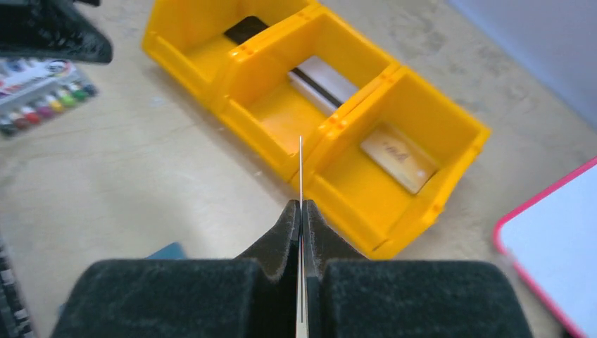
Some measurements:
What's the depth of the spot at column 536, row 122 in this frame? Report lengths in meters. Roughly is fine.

0.44 m, roughly.

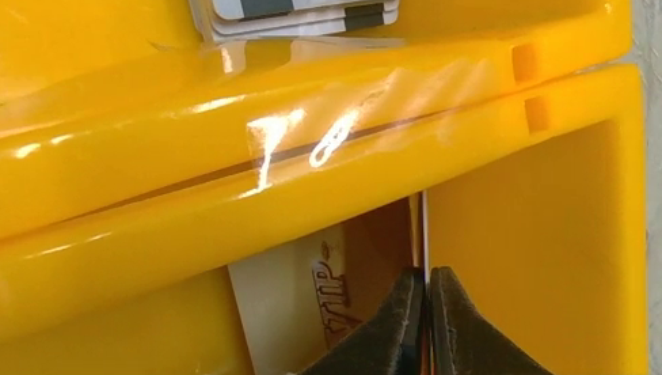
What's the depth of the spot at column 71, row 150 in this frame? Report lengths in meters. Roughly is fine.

0.07 m, roughly.

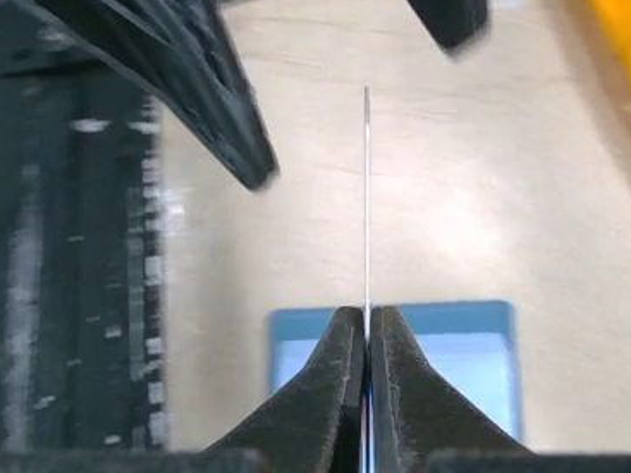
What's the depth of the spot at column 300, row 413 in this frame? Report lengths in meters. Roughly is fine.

0.09 m, roughly.

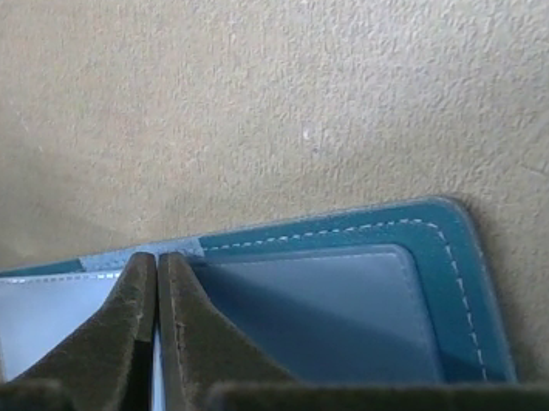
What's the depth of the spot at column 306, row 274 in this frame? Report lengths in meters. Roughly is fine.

0.13 m, roughly.

